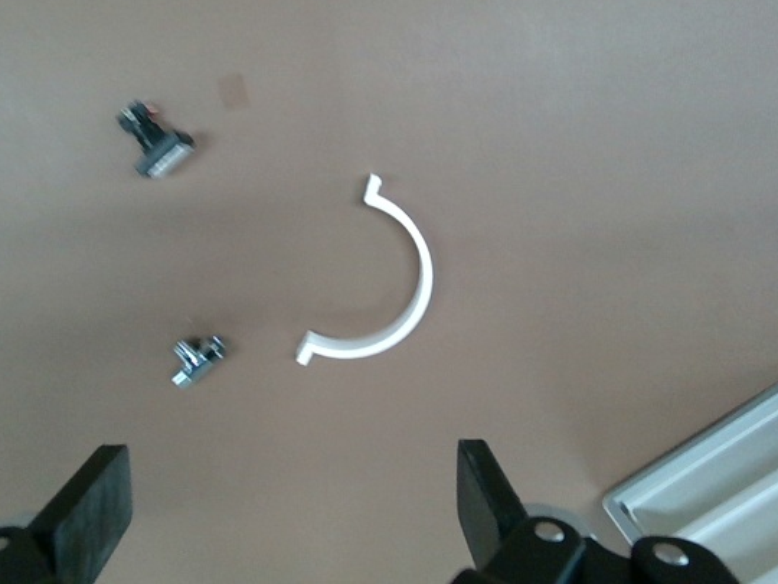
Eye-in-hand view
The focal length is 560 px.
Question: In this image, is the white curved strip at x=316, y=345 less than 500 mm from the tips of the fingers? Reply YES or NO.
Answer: YES

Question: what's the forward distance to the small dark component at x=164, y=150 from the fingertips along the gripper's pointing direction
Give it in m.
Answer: 0.339 m.

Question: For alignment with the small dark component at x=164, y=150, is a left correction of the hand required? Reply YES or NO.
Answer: YES

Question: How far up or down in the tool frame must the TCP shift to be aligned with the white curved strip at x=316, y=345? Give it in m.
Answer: 0.069 m down.

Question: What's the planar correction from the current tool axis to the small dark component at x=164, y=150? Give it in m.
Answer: 0.137 m left / 0.115 m up.

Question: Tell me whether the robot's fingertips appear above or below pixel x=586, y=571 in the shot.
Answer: Above.

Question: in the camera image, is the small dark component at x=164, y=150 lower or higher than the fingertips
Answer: Higher.

